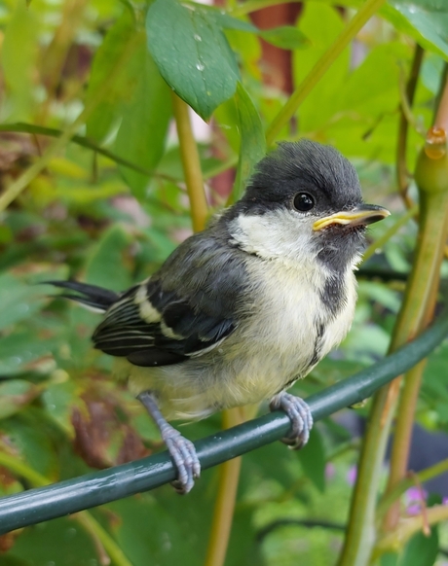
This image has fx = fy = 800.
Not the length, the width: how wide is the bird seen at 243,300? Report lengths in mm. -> 44 millimetres, roughly.
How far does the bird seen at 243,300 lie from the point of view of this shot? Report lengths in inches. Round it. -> Somewhere near 8 inches.
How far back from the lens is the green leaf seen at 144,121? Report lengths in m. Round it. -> I'd estimate 0.21 metres.
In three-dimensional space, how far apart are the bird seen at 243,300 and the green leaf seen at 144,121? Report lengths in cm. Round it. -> About 6 centimetres, straight-line.
